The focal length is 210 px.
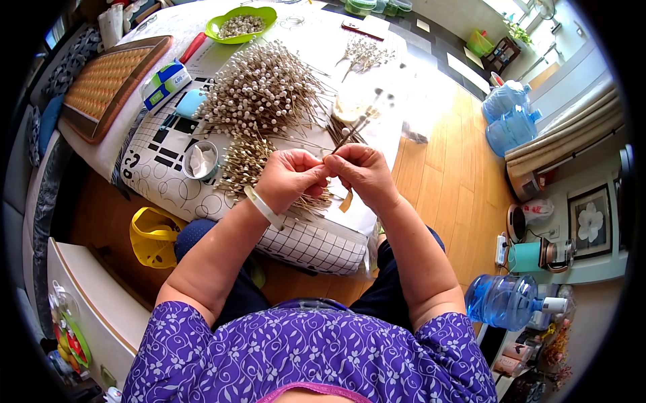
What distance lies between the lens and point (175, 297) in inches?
8.26

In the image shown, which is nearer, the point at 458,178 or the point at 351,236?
the point at 351,236

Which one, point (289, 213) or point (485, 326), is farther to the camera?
point (485, 326)

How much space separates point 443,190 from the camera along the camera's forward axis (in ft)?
2.960

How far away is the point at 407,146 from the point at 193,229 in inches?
37.69

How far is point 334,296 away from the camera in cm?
75.3

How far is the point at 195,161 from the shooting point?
36.5 cm

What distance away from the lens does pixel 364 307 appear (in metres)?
0.393

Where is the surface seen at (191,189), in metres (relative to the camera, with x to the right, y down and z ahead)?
(-0.269, -0.019, 0.375)

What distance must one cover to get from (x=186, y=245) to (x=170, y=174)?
7.61 inches

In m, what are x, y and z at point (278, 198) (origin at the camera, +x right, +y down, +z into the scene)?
(-0.050, 0.000, 0.256)

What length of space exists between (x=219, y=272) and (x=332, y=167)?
0.210 metres

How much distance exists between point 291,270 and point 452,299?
0.589 metres

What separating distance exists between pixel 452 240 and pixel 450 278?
2.450ft

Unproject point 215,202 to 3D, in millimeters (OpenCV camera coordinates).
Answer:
(-205, 9, 373)

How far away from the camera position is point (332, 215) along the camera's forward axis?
0.400 m

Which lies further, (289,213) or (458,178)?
(458,178)

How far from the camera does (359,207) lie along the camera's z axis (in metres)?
0.414

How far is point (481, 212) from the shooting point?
0.908 metres

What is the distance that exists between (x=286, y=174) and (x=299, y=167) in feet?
0.134

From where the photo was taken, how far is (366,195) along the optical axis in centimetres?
27.9
